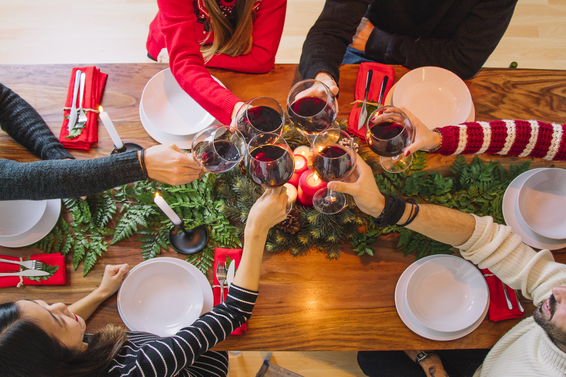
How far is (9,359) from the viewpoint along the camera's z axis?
34.2 inches

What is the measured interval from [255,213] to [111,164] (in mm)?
528

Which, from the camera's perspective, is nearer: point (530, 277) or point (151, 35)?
point (530, 277)

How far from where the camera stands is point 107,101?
133cm

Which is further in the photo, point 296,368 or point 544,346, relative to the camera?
point 296,368

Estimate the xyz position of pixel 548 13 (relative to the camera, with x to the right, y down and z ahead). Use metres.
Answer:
(2.28, -1.51, 2.80)

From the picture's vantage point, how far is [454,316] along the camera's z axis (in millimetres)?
1090

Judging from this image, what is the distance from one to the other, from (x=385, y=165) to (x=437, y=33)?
0.88m

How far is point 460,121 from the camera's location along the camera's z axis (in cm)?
127

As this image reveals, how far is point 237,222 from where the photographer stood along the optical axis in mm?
1172

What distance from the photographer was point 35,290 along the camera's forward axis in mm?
1112

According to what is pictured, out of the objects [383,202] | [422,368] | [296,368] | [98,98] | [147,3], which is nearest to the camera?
[383,202]

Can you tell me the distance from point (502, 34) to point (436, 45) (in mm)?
265

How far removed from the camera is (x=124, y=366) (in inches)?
39.9

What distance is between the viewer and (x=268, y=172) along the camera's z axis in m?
0.85

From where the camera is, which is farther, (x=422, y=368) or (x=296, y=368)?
(x=296, y=368)

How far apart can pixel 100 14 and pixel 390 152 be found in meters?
2.96

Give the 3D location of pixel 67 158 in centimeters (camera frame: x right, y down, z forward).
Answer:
(-81, -11, 122)

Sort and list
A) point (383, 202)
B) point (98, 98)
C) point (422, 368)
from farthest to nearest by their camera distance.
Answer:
point (422, 368), point (98, 98), point (383, 202)

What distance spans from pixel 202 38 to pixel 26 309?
50.5 inches

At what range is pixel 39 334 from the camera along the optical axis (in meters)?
0.92

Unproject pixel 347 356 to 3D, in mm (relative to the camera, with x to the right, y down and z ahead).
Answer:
(393, 1021, 1972)

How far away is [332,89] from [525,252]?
844mm
